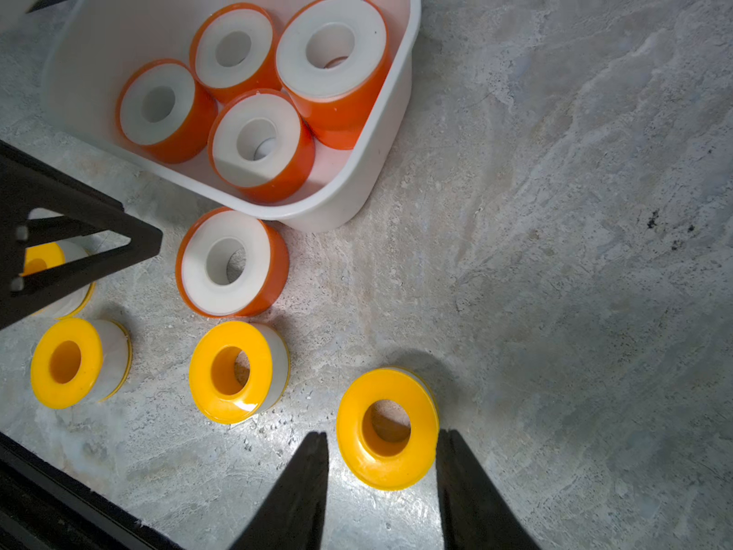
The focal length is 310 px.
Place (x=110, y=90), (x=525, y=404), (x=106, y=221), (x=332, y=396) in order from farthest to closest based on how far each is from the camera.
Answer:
(x=110, y=90) > (x=332, y=396) > (x=525, y=404) > (x=106, y=221)

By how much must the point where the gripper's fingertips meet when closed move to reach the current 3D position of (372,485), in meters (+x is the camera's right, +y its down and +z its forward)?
(0.000, 0.055, 0.071)

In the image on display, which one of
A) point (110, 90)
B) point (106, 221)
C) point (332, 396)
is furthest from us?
point (110, 90)

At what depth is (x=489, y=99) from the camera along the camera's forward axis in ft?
0.70

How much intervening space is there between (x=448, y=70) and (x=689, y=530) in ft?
0.96

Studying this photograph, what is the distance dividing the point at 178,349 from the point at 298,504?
20.6 centimetres

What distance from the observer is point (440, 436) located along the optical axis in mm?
94

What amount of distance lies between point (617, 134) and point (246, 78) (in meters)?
0.26

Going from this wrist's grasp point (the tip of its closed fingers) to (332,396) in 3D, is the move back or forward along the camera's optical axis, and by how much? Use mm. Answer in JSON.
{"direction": "forward", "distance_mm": 106}

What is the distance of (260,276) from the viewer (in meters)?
0.20

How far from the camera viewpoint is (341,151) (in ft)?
0.74

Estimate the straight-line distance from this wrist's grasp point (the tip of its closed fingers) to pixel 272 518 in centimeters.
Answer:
4.0

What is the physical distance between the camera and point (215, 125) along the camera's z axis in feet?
0.74

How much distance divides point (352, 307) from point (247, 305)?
0.07 metres

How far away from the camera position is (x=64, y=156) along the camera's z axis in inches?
11.41

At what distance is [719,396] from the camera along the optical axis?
0.531 feet

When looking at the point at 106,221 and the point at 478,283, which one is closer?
the point at 106,221

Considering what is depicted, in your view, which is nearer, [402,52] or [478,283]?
[402,52]

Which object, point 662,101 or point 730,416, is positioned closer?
point 730,416

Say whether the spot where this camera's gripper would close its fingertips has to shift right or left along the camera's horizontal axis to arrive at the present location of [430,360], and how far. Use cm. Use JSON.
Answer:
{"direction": "right", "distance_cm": 3.7}

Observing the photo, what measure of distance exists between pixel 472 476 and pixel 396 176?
181 millimetres

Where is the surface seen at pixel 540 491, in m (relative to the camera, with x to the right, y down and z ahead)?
(0.097, 0.112, 0.170)

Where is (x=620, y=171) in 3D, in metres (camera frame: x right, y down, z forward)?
(0.159, -0.060, 0.188)

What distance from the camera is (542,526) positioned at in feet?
0.55

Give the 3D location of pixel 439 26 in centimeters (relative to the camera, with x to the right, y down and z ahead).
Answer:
(5.6, -17.5, 23.0)

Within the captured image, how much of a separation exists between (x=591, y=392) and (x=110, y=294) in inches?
13.58

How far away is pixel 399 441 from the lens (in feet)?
0.61
